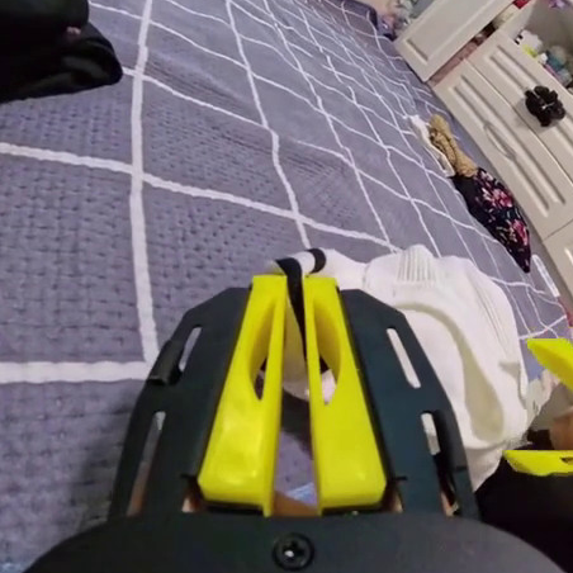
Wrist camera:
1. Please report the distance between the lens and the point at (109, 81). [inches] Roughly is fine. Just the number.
10
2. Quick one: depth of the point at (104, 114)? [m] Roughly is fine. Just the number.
0.24
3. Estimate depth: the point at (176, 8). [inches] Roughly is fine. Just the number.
17
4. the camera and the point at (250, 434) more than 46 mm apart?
Yes.
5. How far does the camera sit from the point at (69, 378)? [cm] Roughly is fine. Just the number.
15
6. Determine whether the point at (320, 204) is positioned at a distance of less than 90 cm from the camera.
Yes.
